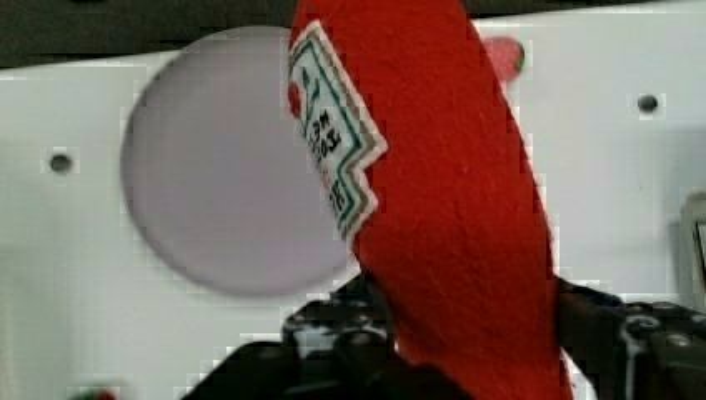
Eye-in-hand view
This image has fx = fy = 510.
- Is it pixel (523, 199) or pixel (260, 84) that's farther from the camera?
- Pixel (260, 84).
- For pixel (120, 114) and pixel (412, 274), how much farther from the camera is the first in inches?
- 12.7 in.
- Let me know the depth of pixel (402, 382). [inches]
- 3.3 in.
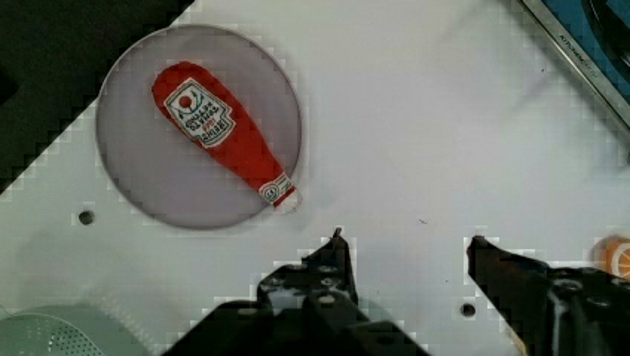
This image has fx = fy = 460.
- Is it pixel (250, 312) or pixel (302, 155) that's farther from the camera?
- Pixel (302, 155).
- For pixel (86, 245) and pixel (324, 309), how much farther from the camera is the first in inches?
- 16.8 in.
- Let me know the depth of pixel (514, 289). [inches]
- 5.6 in.
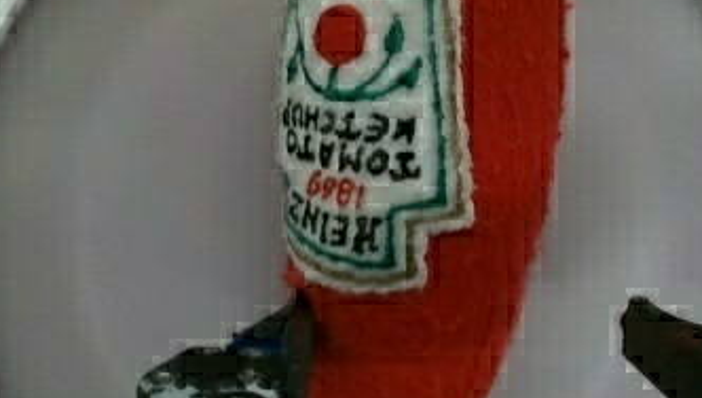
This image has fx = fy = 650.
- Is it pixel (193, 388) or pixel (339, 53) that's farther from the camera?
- Pixel (339, 53).
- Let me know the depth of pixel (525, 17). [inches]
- 5.4 in.
